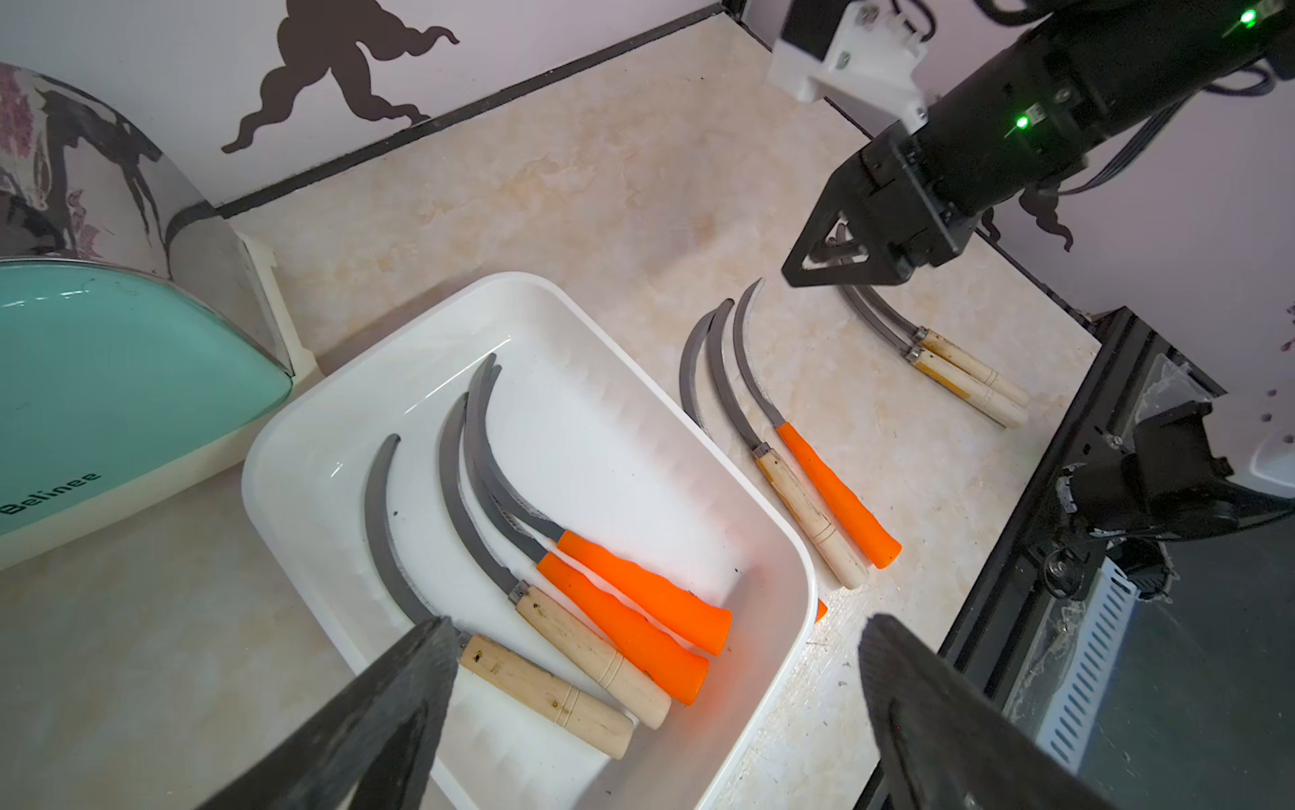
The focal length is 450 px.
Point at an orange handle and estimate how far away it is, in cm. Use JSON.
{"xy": [676, 667], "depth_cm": 32.8}
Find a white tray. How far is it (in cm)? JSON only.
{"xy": [600, 448], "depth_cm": 40.1}
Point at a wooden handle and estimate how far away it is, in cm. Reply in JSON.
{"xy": [833, 547], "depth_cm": 39.0}
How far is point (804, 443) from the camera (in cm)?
43.1
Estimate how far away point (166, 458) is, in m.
0.295
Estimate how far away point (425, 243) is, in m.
0.449
